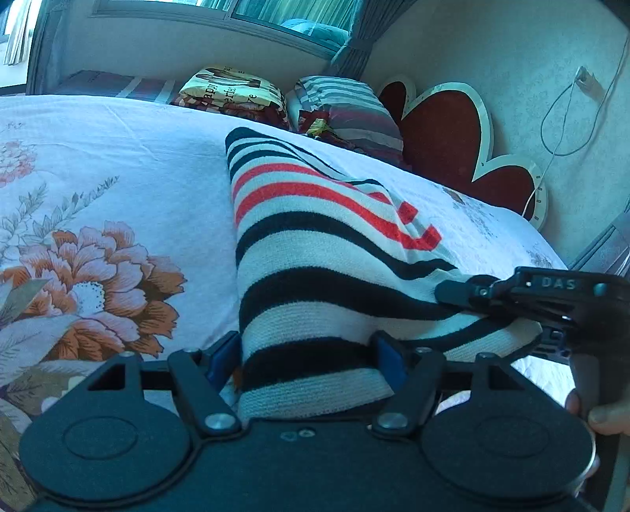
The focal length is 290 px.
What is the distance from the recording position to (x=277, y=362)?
0.110 metres

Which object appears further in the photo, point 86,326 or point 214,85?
point 214,85

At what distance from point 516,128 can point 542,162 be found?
0.774 ft

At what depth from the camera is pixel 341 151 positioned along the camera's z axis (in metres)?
0.504

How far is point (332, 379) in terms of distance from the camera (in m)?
0.109

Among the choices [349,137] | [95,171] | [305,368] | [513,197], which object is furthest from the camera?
[349,137]

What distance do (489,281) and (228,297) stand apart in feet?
0.585

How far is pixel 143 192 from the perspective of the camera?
0.218 m

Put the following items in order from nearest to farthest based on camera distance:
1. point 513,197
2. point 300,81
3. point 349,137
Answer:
1. point 513,197
2. point 349,137
3. point 300,81

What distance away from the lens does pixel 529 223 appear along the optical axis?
2.408ft

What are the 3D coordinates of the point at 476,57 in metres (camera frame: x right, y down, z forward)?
(0.973, -1.212, 1.155)

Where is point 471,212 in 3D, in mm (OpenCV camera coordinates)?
(390, -132, 613)

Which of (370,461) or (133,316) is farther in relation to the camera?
(133,316)

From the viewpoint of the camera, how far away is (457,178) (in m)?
1.275

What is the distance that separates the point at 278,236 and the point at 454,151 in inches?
58.57

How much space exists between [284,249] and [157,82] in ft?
5.726

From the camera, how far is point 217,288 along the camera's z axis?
0.598 feet

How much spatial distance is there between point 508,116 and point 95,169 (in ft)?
5.237

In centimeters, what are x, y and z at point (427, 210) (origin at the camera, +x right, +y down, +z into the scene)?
(20.3, -9.7, 46.5)

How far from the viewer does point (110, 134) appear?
265 mm

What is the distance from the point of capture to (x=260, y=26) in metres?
1.327

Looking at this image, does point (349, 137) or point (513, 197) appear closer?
point (513, 197)

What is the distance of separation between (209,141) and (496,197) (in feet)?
4.025
